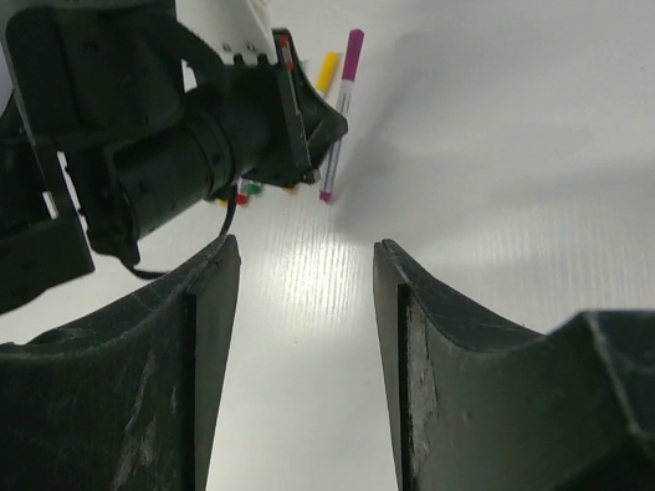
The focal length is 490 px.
Q1. How far forward is the purple cap near (349, 71), measured from the fingertips along where the gripper points? No need to be exact.
A1. 246 mm.

Q2. Camera-to-thin white plastic marker pen near (342, 96) range? No need to be exact.
A2. 395 mm.

Q3. so is the thin white plastic marker pen near (342, 96) left of the tool tip or what
Answer yes or no.
A3. No.

Q4. how far left-right is the purple cap near (349, 71) relative to the hand
No need to be exact.
A4. Right: 22 mm.

